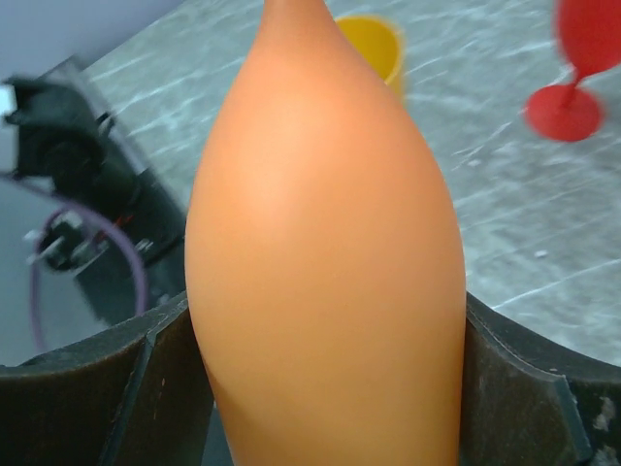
Could you estimate how far point (78,62) is from the camera, in centimetres? Digits only.
65.5
Compute the norm of the vector from point (78,62) to point (331,103). Answer in centimetres. Digits only.
70.8
Give me the range from the camera to point (331,103). Answer in centimetres. Digits only.
8.3
I need to know which of point (612,46) and point (210,279) is farther from the camera.
point (612,46)
In terms of distance from the camera, does point (441,165) exceed point (347,248)? Write 1 for yes and 0 for no.
1
How much distance lies between point (612,46) and point (441,165), point to point, in centimetres? Digits only.
17.1
